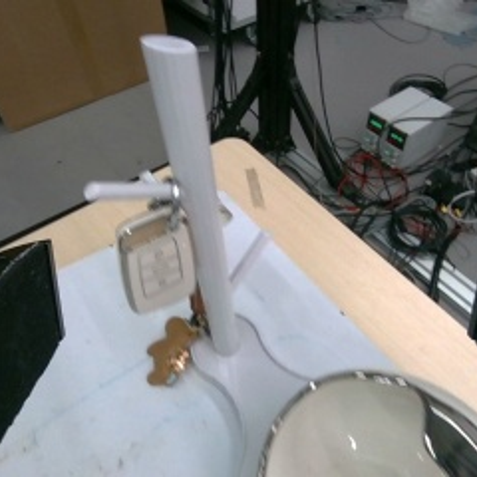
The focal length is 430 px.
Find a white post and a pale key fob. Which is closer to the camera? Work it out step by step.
White post: at (169, 54), depth ~ 15.6 cm
Pale key fob: at (152, 237), depth ~ 21.4 cm
Depths: 15.6 < 21.4
Answer: white post
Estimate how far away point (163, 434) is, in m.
0.321
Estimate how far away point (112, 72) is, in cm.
176.3
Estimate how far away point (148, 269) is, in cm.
22.4
